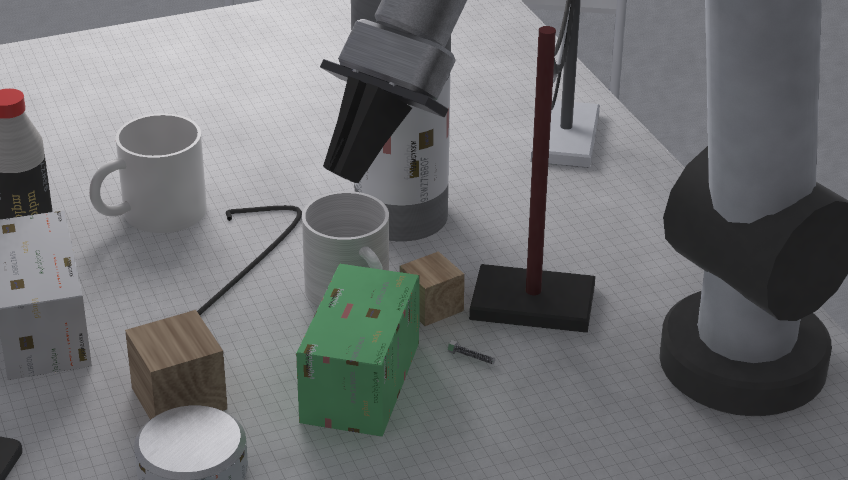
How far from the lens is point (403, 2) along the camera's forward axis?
1.04 m

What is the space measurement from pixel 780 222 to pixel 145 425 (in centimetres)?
50.8

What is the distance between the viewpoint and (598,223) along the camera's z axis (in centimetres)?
162.5

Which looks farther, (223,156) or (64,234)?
(223,156)

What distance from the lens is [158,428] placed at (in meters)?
1.33

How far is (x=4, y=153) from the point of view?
4.954ft

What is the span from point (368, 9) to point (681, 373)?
0.40 metres

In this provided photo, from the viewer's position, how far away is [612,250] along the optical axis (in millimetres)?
1589

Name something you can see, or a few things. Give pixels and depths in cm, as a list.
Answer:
- block [176, 364]: 135.1 cm

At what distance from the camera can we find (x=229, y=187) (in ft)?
5.49

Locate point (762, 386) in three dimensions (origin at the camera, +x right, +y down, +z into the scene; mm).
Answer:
(269, 117, 1377)

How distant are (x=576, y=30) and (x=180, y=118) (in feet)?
1.28

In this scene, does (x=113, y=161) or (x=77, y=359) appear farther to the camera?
(x=113, y=161)

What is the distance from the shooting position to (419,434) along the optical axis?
4.516 ft

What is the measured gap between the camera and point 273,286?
60.61 inches

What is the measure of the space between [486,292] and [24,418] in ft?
1.33

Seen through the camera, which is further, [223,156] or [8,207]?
[223,156]

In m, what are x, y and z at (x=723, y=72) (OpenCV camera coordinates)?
(0.216, -0.121, 1.247)
